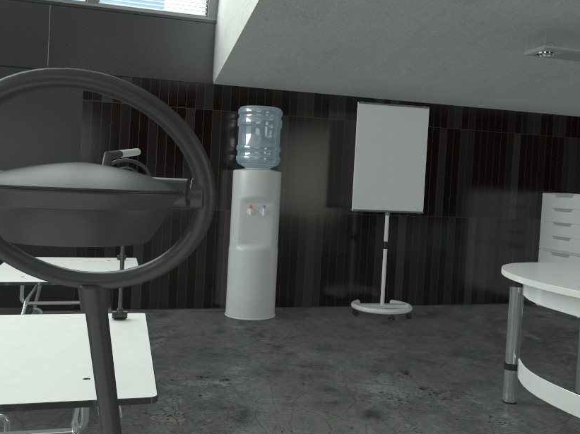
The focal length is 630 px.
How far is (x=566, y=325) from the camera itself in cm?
550

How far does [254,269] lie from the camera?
518 cm

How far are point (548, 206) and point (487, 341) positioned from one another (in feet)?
7.00

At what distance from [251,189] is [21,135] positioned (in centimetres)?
190

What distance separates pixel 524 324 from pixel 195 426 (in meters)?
3.56

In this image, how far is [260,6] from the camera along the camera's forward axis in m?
3.91

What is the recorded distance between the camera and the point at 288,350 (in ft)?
14.2

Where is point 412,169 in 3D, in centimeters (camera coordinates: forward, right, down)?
(557, 110, -42)

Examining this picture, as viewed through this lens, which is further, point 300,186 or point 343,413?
point 300,186

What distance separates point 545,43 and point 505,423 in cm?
277

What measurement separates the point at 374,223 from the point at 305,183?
782 millimetres

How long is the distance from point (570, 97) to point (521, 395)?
337 centimetres

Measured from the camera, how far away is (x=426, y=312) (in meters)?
5.85

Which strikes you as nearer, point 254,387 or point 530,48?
point 254,387

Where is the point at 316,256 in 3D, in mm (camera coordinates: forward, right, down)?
(5827, 250, 367)

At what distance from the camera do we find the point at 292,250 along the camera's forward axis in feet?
18.9

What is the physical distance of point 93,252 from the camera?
5.29 m

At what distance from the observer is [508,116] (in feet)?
20.6

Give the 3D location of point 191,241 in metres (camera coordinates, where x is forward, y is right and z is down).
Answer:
(0.37, -0.06, 0.01)

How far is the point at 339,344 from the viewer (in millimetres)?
4558

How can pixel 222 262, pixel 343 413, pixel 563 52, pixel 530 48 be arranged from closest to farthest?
pixel 343 413 < pixel 563 52 < pixel 530 48 < pixel 222 262

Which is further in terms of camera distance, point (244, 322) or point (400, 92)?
point (400, 92)

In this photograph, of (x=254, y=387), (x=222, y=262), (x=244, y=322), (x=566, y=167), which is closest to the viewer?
(x=254, y=387)
